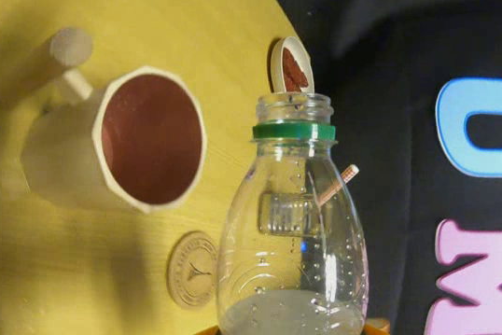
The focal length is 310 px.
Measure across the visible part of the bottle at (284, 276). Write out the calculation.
Actual size ≈ 5.5 cm
Edge pixels: (216, 276), (367, 276)
Size in pixels = 367 − 216 = 151 px
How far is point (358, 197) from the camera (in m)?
0.711
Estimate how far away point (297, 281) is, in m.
0.097
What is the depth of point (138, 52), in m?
0.255
